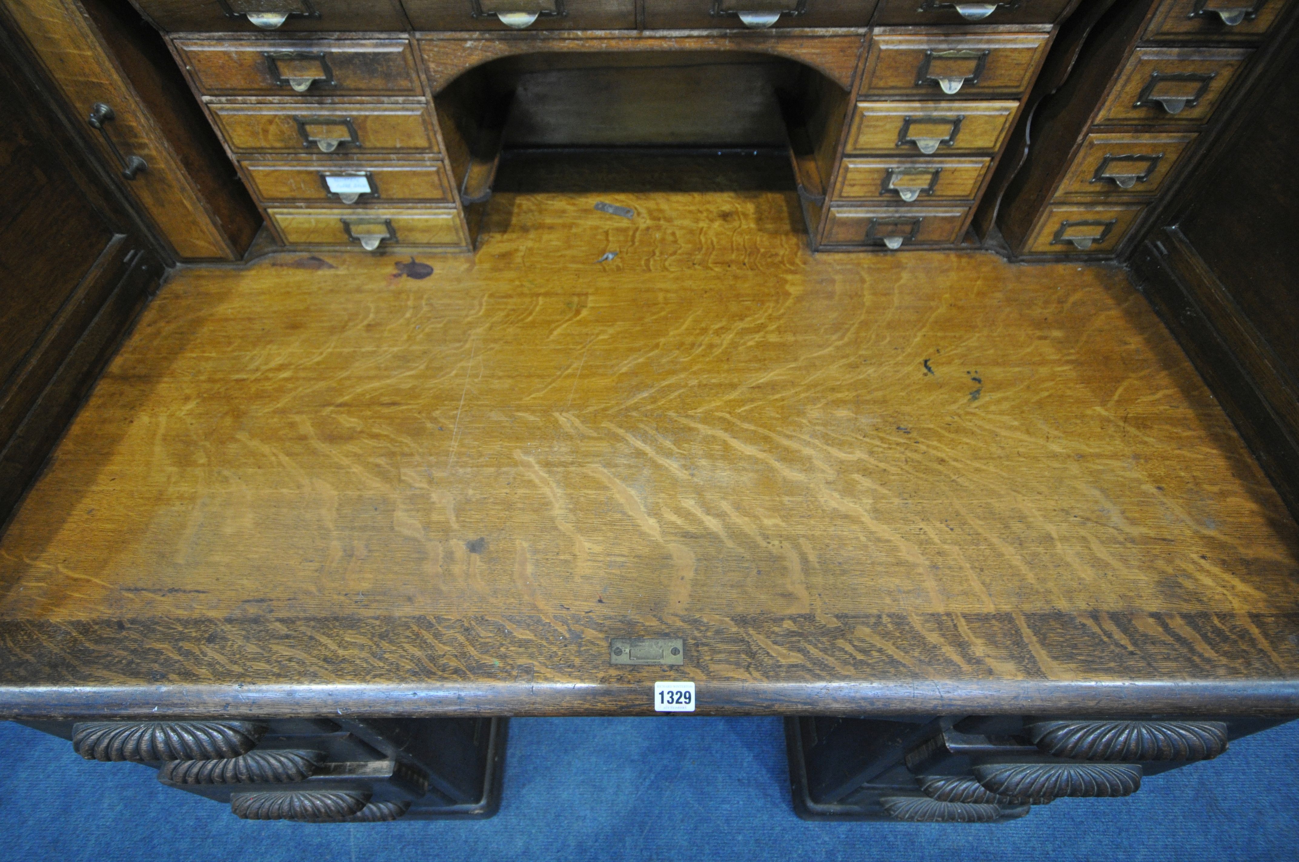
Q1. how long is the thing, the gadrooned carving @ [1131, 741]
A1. 169 mm

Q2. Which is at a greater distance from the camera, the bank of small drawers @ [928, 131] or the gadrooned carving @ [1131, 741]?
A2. the bank of small drawers

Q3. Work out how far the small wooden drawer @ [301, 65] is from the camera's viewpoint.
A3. 750 mm

